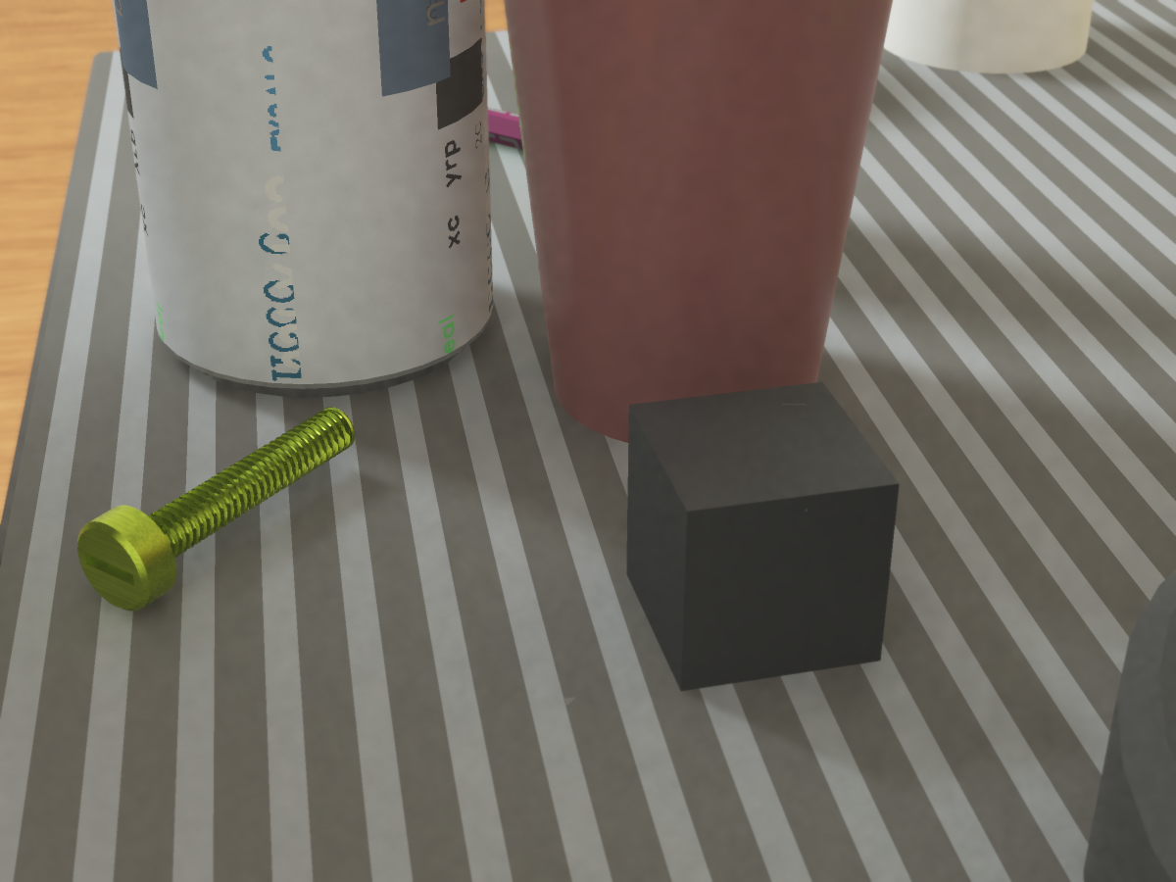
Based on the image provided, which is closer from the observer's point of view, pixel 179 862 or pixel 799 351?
pixel 179 862

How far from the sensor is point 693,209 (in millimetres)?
283

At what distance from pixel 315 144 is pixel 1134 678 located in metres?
0.17

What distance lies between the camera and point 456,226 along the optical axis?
32.3 cm

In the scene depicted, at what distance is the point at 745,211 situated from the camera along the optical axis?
0.28 m

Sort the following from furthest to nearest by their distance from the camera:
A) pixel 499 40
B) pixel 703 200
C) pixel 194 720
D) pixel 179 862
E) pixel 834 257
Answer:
pixel 499 40, pixel 834 257, pixel 703 200, pixel 194 720, pixel 179 862

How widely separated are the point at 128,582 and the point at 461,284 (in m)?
0.09

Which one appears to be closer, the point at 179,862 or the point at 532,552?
the point at 179,862

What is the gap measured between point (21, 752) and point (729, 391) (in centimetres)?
13.0

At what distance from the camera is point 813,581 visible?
0.25 meters

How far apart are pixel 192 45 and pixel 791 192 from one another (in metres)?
0.10

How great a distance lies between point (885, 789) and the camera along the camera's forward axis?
0.23m

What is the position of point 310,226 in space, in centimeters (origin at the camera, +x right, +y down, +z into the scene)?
(-4.8, -3.7, 30.6)

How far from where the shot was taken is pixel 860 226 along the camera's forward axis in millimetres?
397

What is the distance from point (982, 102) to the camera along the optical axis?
1.540 feet

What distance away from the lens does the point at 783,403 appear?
26.3 centimetres

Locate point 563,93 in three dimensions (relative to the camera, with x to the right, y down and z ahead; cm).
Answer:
(-0.4, -5.5, 28.1)

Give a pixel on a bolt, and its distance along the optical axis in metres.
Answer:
[151, 544], 0.263 metres
